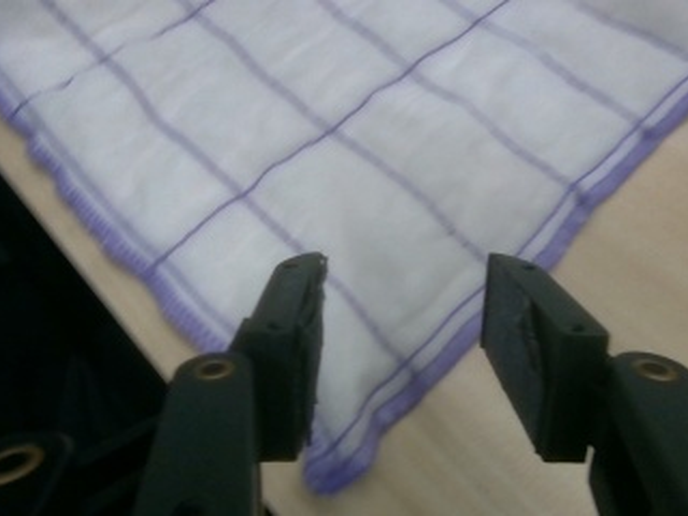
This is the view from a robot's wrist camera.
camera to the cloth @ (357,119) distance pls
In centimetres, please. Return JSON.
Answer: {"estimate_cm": 18.2}
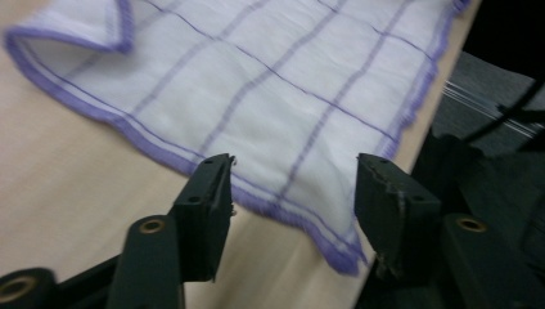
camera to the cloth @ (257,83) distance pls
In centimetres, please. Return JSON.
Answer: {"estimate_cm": 17.2}
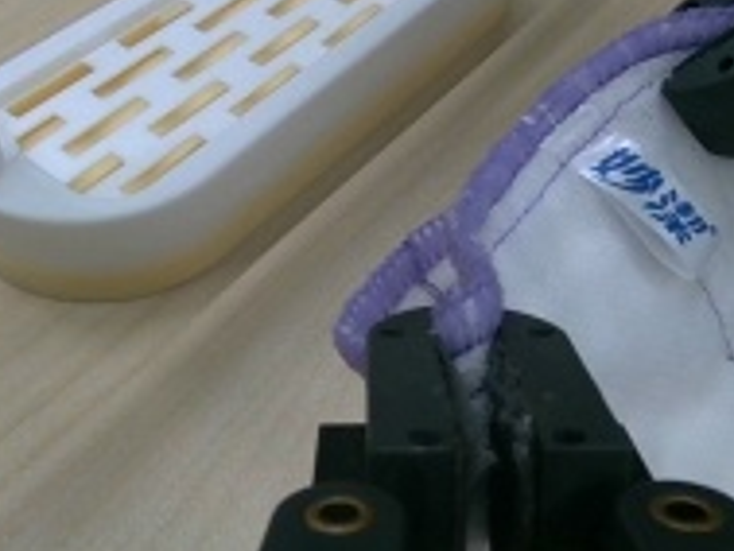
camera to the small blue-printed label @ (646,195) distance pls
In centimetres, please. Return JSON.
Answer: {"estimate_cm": 13.1}
